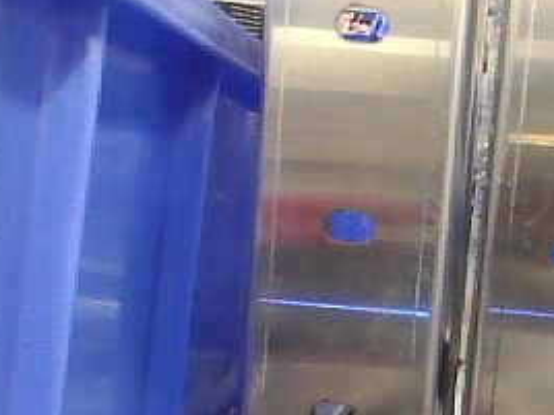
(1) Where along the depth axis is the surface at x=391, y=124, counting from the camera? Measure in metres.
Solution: 0.249 metres from the camera.
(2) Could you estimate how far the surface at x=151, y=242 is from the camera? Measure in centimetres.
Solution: That's 29.0 centimetres.
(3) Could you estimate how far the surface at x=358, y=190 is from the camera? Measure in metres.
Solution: 0.254 metres.
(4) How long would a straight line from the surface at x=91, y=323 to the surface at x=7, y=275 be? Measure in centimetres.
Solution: Roughly 4.5 centimetres in a straight line.
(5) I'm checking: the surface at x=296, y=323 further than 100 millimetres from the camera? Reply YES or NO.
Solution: YES
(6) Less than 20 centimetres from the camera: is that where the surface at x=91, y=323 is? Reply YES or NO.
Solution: NO
